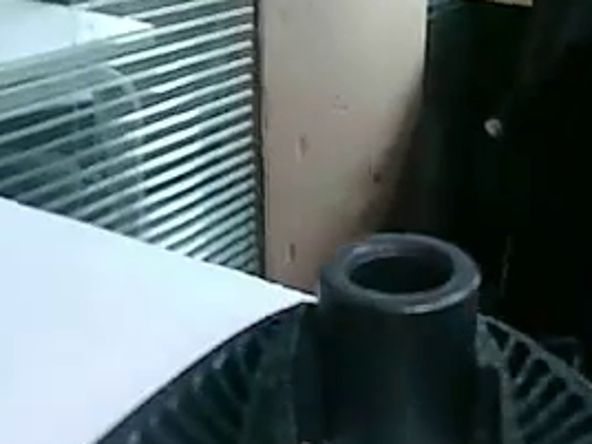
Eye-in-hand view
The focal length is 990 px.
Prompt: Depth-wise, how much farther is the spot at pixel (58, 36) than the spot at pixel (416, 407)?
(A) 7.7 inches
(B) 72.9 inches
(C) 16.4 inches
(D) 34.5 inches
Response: D

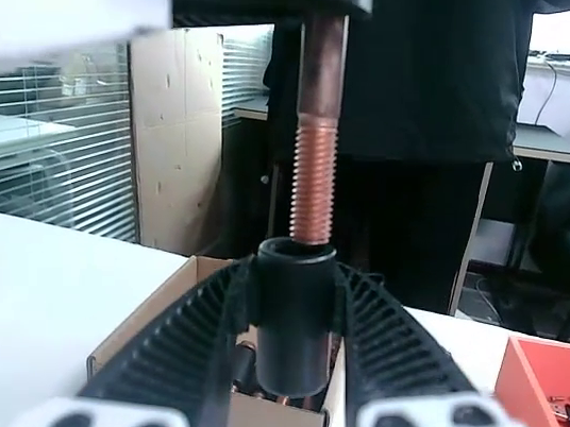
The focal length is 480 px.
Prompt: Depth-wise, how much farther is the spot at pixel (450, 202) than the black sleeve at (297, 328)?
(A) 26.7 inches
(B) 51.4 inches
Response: A

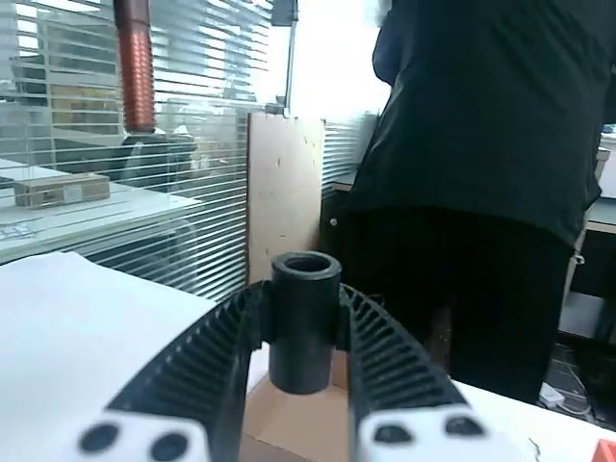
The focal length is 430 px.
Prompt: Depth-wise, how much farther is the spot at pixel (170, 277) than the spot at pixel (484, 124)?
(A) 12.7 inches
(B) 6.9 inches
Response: A

